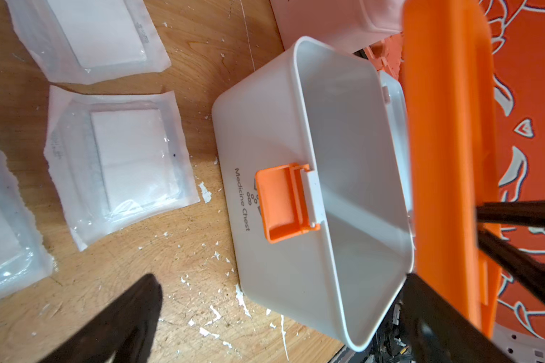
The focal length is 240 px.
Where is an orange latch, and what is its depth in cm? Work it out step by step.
Location: (279, 180)
Endpoints: (260, 207), (305, 199)
Size in the image = √((305 − 260)² + (207 − 199)²) = 46 px
Real size ≈ 3.1 cm
Depth = focal length × real size ÷ size in the image = 240 × 3.1 ÷ 46 = 16.2 cm
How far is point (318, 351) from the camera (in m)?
0.32
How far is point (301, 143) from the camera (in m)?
0.17
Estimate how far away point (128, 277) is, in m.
0.18
